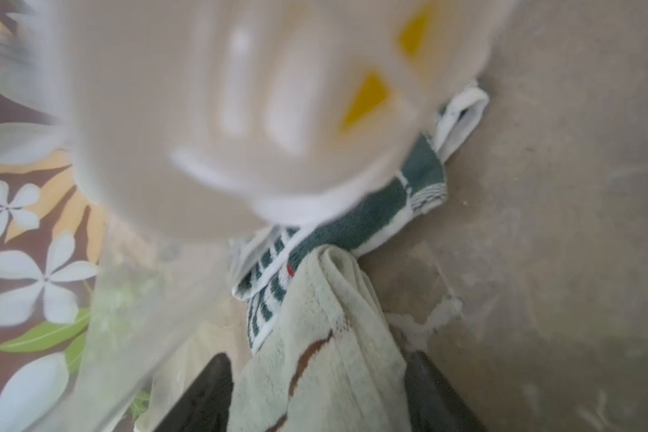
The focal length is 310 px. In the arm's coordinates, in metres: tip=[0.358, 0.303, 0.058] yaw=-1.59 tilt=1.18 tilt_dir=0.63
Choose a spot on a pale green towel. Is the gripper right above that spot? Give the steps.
Pale green towel: pixel (321, 310)
Going straight down, the gripper lands at: (358, 366)
Offset right in the image ≈ -0.017 m
Offset up in the image ≈ 0.017 m
Image right, in the arm's axes = (cos(yaw), sin(yaw)) = (cos(-1.59), sin(-1.59)) = (-0.019, -1.000)
Image up, in the arm's axes = (-sin(yaw), cos(yaw)) = (1.000, -0.019)
Move = offset right · image right + offset up · image up = -0.017 · (-0.019, -1.000) + 0.017 · (1.000, -0.019) = (0.017, 0.017) m
New position = tip + move = (0.358, 0.303) + (0.017, 0.017) = (0.375, 0.320) m
Length of the move = √(0.017² + 0.017²) = 0.024 m
Lined up (within 0.02 m)? 0.024 ≥ 0.02, so no
